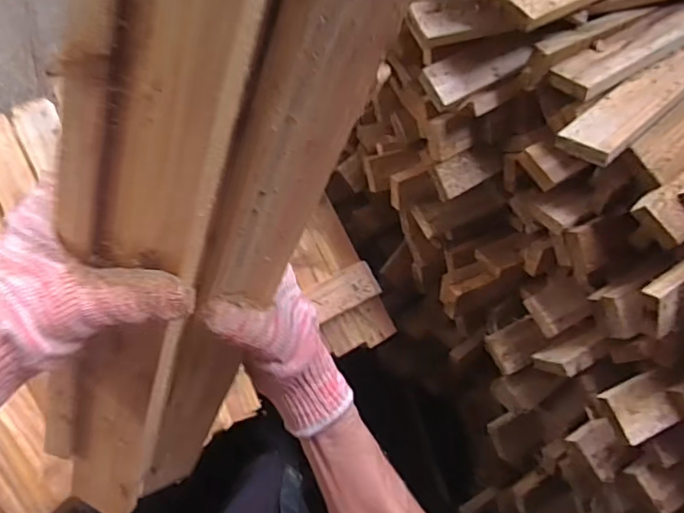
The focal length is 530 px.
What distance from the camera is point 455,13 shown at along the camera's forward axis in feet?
1.975

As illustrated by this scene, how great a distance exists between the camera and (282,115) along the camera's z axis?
0.752 feet

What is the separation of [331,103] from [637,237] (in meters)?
0.534

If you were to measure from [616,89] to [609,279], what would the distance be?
0.743 ft

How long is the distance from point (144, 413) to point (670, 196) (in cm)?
56.0

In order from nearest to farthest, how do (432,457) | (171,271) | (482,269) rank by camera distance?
(171,271), (482,269), (432,457)

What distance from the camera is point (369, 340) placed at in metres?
0.836

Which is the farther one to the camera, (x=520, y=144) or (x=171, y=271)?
(x=520, y=144)

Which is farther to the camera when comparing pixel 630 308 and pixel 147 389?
pixel 630 308

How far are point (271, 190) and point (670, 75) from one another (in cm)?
58.1

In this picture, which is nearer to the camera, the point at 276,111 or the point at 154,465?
the point at 276,111

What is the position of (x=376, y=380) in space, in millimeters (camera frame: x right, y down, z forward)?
(83, 325, 1478)

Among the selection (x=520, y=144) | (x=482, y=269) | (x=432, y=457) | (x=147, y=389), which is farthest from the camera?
(x=432, y=457)

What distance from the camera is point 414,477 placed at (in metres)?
1.399

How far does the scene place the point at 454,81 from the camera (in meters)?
0.623

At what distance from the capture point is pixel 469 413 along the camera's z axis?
109.7 cm

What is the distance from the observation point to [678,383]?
629mm

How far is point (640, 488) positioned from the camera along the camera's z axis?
2.133 feet

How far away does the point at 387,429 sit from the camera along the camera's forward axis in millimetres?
1456

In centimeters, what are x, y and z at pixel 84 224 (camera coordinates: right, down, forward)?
(-12.9, -1.6, 25.2)

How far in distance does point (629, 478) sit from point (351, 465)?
0.427m

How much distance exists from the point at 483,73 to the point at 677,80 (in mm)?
210

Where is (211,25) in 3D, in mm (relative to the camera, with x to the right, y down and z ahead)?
(-49, -86, 187)
